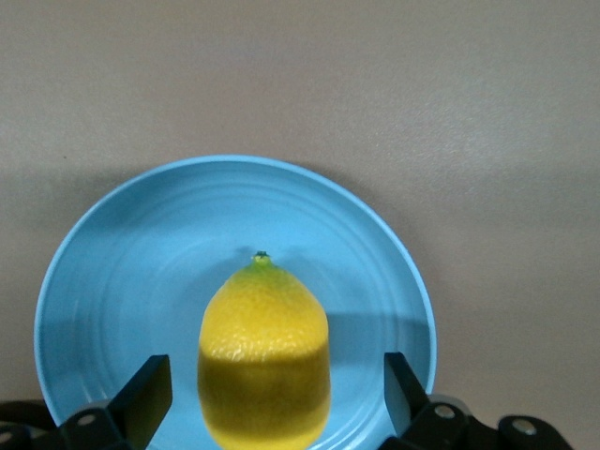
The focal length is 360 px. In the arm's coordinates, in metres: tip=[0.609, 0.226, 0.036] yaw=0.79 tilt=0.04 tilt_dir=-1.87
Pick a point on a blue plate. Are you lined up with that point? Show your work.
Blue plate: pixel (112, 271)
Spot straight below the gripper: (278, 358)
Error right in the image: about -0.083 m
Error up in the image: about 0.036 m
Image right, in the arm's axes = (cos(yaw), sin(yaw)) = (cos(0.79), sin(0.79)) = (0.704, 0.710)
Image up, in the arm's axes = (-sin(yaw), cos(yaw)) = (-0.710, 0.704)
Move = error right * image right + error up * image up = -0.083 * (0.704, 0.710) + 0.036 * (-0.710, 0.704) = (-0.084, -0.034) m
Goal = tip + move = (0.609, 0.226) + (-0.084, -0.034) = (0.525, 0.192) m
Distance to move = sqrt((-0.084)^2 + (-0.034)^2) = 0.091 m
Lined up (within 0.02 m)? 0.091 >= 0.02, so no
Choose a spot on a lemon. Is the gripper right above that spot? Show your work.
Lemon: pixel (263, 352)
Spot straight below the gripper: (278, 358)
Error right in the image: about -0.003 m
Error up in the image: about 0.016 m
Image right, in the arm's axes = (cos(yaw), sin(yaw)) = (cos(0.79), sin(0.79)) = (0.704, 0.710)
Image up, in the arm's axes = (-sin(yaw), cos(yaw)) = (-0.710, 0.704)
Move = error right * image right + error up * image up = -0.003 * (0.704, 0.710) + 0.016 * (-0.710, 0.704) = (-0.013, 0.009) m
Goal = tip + move = (0.609, 0.226) + (-0.013, 0.009) = (0.596, 0.235) m
Distance to move = sqrt((-0.013)^2 + 0.009^2) = 0.016 m
Lined up (within 0.02 m)? 0.016 < 0.02, so yes
